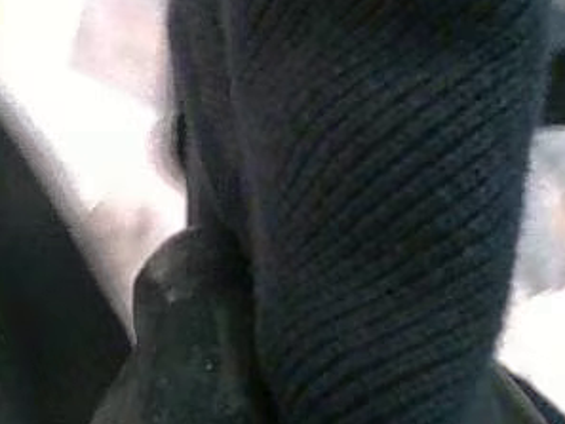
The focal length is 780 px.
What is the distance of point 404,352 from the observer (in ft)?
0.185

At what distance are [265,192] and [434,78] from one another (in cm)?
1.6

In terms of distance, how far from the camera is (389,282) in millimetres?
57

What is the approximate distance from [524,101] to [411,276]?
0.050ft

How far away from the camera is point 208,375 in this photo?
0.204 feet

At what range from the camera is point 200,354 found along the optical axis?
64mm

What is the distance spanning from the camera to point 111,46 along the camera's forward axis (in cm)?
100.3

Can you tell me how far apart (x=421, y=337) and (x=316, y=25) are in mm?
24

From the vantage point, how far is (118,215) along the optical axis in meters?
0.856

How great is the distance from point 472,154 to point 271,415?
2.5 centimetres

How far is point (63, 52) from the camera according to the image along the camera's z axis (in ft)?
3.240

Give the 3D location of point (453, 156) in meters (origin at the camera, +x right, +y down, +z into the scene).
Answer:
(0.012, -0.004, 0.056)

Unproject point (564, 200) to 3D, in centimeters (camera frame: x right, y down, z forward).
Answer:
(33.7, -1.4, 95.8)

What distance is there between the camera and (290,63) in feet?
0.192

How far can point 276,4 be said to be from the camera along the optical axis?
5.9cm

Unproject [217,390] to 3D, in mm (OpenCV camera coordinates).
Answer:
(-5, 14, 61)

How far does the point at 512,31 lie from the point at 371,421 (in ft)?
0.097
